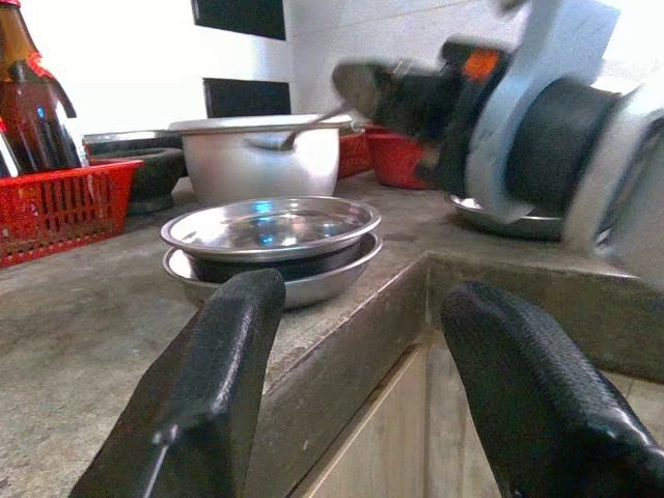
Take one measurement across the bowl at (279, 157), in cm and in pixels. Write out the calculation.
True size ≈ 19.1 cm
Edges: (186, 162), (339, 155)
Size in the image = √((339 − 186)² + (162 − 155)²) = 153 px
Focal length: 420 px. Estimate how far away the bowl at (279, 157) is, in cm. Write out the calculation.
Distance from the camera = focal length × true size ÷ size in the image = 420 × 19.1 ÷ 153 = 52.4 cm
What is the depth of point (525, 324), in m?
0.073
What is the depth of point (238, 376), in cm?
6.2
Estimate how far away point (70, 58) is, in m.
0.635
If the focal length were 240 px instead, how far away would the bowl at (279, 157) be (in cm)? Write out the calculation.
Distance from the camera = focal length × true size ÷ size in the image = 240 × 19.1 ÷ 153 = 30.0 cm
